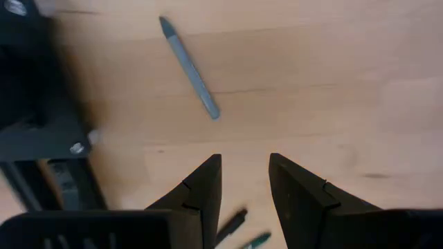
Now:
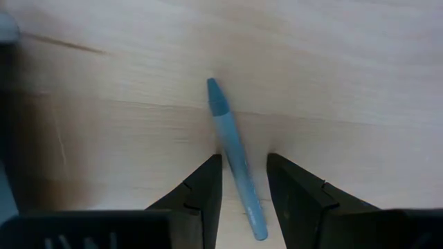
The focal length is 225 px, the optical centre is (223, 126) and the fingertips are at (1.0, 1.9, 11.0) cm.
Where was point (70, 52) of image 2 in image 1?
[83, 16]
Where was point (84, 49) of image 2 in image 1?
[90, 13]
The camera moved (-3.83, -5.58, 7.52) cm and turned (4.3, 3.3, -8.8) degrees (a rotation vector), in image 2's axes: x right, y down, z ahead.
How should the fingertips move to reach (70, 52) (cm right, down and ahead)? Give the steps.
Match in image 1: (83, 16)
Lens distortion: too large to triangulate
Estimated depth ≈ 9.3 cm
Right of the camera = (x - centre x) · depth / focal length = (70 - 223) · 9.3 / 225 = -6.3 cm
Down from the camera = (y - centre y) · depth / focal length = (52 - 126) · 9.3 / 225 = -3.1 cm
Offset = (right, down, depth) - fingertips = (-6.3, -3.1, 9.3) - (1.0, 1.9, 11.0) = (-7.3, -5.0, -1.7) cm
Between the fingers? no
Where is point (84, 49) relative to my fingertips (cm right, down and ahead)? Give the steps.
Match in image 1: (90, 13)
Lens distortion: small, but the shift is too small to rely on once the turn is undone
Estimated depth ≈ 9.2 cm
Right of the camera = (x - centre x) · depth / focal length = (84 - 223) · 9.2 / 225 = -5.7 cm
Down from the camera = (y - centre y) · depth / focal length = (49 - 126) · 9.2 / 225 = -3.1 cm
Offset = (right, down, depth) - fingertips = (-5.7, -3.1, 9.2) - (1.0, 1.9, 11.0) = (-6.7, -5.0, -1.8) cm
Between the fingers? no
